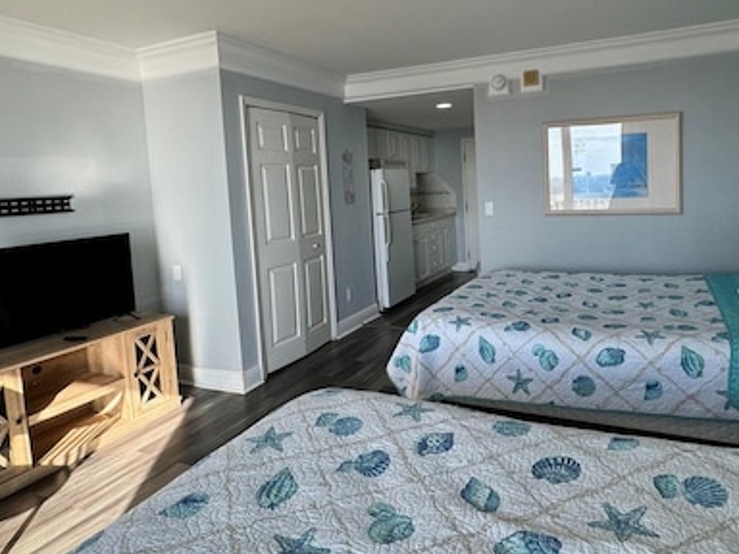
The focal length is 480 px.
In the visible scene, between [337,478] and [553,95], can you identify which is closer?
[337,478]

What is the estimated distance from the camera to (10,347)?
2798 millimetres

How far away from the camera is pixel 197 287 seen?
361cm

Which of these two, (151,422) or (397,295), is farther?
(397,295)

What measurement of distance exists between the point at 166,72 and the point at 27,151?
3.18 feet

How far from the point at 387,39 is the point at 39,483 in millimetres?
3196

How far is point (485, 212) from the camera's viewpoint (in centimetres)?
401

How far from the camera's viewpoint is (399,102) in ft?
14.8

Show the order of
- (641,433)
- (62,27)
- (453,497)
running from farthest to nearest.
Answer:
(62,27)
(641,433)
(453,497)

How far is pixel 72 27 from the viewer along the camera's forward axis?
2901 millimetres

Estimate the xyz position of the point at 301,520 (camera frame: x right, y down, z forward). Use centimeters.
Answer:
(-13, 51, 114)

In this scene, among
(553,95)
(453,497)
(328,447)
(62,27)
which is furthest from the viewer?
(553,95)

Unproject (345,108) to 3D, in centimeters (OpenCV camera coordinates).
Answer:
(-20, -164, 445)

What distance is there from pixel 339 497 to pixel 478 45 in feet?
10.5

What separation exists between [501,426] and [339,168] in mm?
3388

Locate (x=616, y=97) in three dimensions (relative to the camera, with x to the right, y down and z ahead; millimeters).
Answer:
(1940, -1406, 3348)

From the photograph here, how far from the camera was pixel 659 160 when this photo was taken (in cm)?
331

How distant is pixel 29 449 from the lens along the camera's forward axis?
8.79 ft

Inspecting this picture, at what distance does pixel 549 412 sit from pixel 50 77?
3476mm

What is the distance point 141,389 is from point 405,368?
5.62ft

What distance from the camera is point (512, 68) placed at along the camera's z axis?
361cm

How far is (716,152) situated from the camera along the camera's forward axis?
10.3 feet

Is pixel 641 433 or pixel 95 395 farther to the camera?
pixel 95 395
